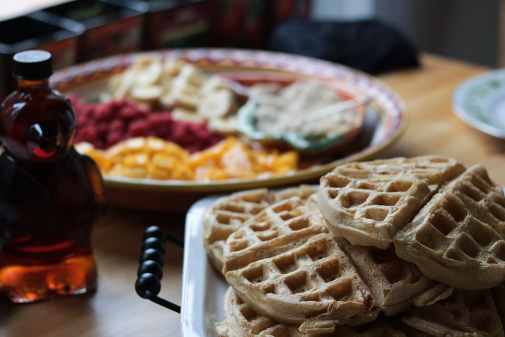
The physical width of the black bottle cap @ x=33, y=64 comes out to 1.1 inches.
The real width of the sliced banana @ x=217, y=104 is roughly 1.2 inches.
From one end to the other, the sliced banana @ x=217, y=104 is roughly 1.7 inches.
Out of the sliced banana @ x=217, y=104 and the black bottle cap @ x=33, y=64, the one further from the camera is the sliced banana.
